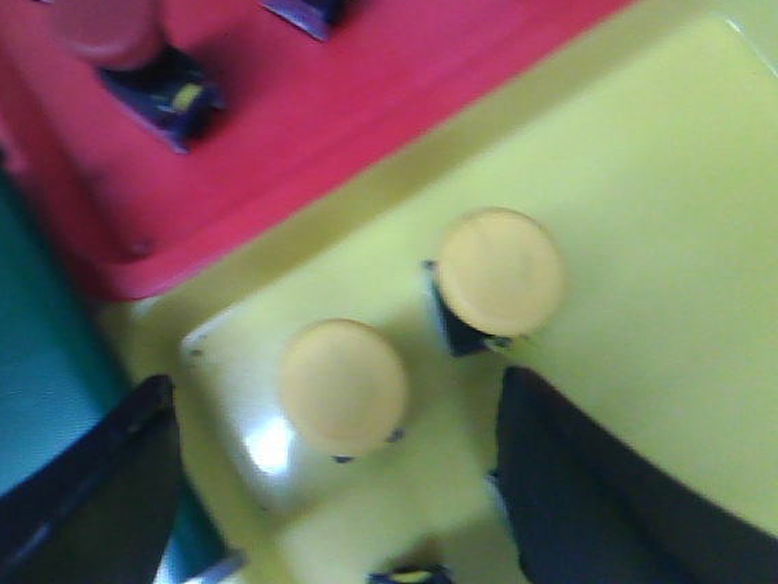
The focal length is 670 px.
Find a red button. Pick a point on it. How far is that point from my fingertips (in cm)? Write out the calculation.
Where the fingertips would meet: at (352, 424), depth ≈ 11.7 cm
Red button: at (107, 11), depth ≈ 22.3 cm
Forward = object depth - fingertip depth = 22.3 - 11.7 = 10.6 cm
Right of the fingertips ≈ -7.8 cm
Down from the fingertips ≈ -10.7 cm
Straight-line distance = sqrt(forward^2 + right^2 + down^2) = sqrt(10.6^2 + (-7.8)^2 + (-10.7)^2) = 17.0 cm
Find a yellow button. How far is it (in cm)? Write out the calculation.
Location: (344, 392)
Edge pixels: (343, 320), (343, 455)
Size in the image = 455 - 320 = 135 px
Actual size ≈ 3.8 cm
Depth = focal length * actual size / size in the image = 670 * 3.8 / 135 = 18.9 cm
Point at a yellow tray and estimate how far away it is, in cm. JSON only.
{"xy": [636, 141], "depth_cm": 28.8}
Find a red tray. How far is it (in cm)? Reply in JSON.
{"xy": [463, 4], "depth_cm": 30.7}
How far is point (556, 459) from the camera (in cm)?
8.9
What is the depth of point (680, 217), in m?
0.280
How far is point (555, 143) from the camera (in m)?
0.290
